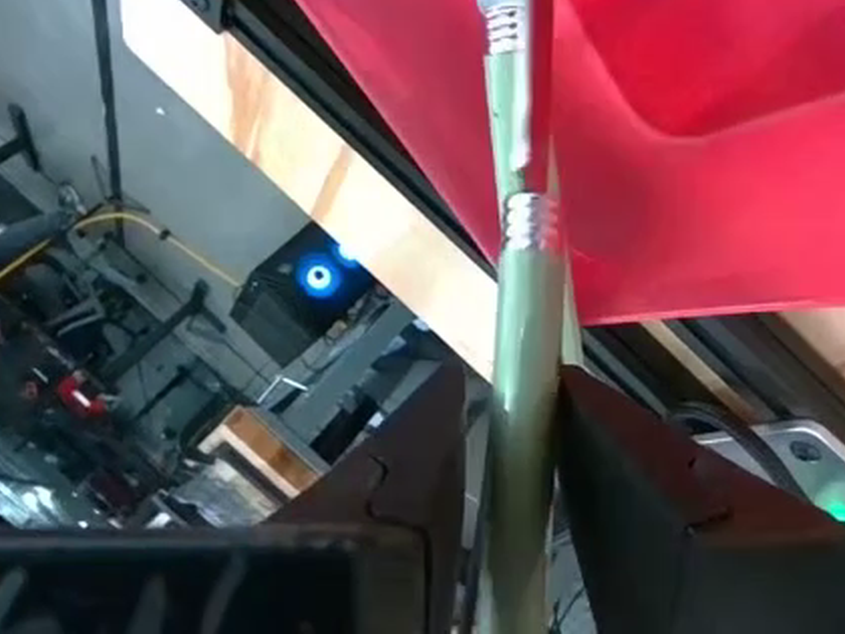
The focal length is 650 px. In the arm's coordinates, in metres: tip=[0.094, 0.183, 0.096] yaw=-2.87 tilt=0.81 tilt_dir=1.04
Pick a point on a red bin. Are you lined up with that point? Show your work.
Red bin: at (807, 91)
Spot straight below the gripper: (749, 86)
Offset right in the picture: about 0.013 m
Offset up in the picture: about 0.004 m
Picture right, in the arm's axes = (cos(yaw), sin(yaw)) = (cos(-2.87), sin(-2.87)) = (-0.963, -0.268)
Picture up, in the arm's axes = (-sin(yaw), cos(yaw)) = (0.268, -0.963)
Move = offset right * picture right + offset up * picture up = 0.013 * (-0.963, -0.268) + 0.004 * (0.268, -0.963) = (-0.011, -0.007) m
Goal = tip + move = (0.094, 0.183) + (-0.011, -0.007) = (0.083, 0.176) m
Distance to move = sqrt((-0.011)^2 + (-0.007)^2) = 0.013 m
Lined up (within 0.02 m)? 0.013 < 0.02, so yes
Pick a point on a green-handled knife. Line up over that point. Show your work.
Green-handled knife: at (520, 292)
Spot straight below the gripper: (749, 86)
Offset right in the picture: about -0.001 m
Offset up in the picture: about 0.024 m (measured in the arm's xy plane; from this camera angle, the point appears below the landing spot)
Picture right, in the arm's axes = (cos(yaw), sin(yaw)) = (cos(-2.87), sin(-2.87)) = (-0.963, -0.268)
Picture up, in the arm's axes = (-sin(yaw), cos(yaw)) = (0.268, -0.963)
Move = offset right * picture right + offset up * picture up = -0.001 * (-0.963, -0.268) + 0.024 * (0.268, -0.963) = (0.007, -0.023) m
Goal = tip + move = (0.094, 0.183) + (0.007, -0.023) = (0.101, 0.160) m
Distance to move = sqrt(0.007^2 + (-0.023)^2) = 0.024 m
Lined up to begin with (within 0.02 m)? 0.024 >= 0.02, so no
